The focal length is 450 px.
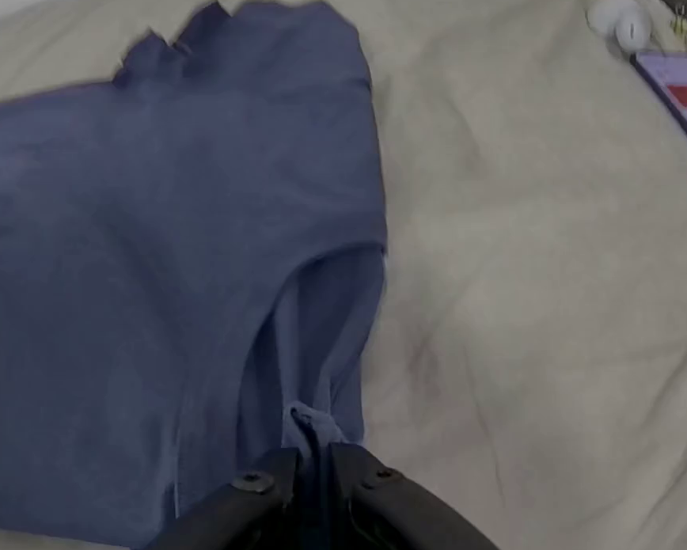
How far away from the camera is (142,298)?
0.664 ft

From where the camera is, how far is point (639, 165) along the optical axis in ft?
0.807

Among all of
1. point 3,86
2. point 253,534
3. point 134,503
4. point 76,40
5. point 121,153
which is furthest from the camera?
point 76,40

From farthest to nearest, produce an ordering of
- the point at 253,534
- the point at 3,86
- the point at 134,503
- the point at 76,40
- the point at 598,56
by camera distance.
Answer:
the point at 76,40
the point at 3,86
the point at 598,56
the point at 134,503
the point at 253,534

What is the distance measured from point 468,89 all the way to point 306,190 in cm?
15.7

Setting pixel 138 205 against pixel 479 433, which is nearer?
pixel 479 433

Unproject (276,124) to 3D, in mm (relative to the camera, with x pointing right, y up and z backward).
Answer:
(-41, 92, -264)

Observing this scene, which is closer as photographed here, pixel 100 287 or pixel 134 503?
pixel 134 503

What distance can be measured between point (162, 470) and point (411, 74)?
30.2 centimetres

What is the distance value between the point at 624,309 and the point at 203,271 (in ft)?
0.669

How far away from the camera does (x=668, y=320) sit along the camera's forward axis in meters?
0.184

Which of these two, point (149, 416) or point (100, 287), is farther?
point (100, 287)

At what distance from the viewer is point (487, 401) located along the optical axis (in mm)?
174

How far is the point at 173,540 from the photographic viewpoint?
0.065 meters

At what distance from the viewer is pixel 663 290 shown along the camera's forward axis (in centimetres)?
19.4

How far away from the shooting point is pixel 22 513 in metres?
0.147

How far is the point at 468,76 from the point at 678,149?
0.165 meters

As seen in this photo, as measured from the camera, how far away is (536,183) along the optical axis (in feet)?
0.782

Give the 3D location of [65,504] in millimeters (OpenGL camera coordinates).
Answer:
(-115, -98, -150)

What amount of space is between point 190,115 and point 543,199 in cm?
22.6

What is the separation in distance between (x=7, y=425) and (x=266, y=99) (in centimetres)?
24.5

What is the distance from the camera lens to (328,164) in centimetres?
24.2

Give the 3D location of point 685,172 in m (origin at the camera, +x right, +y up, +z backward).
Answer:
(0.230, 0.066, -0.241)
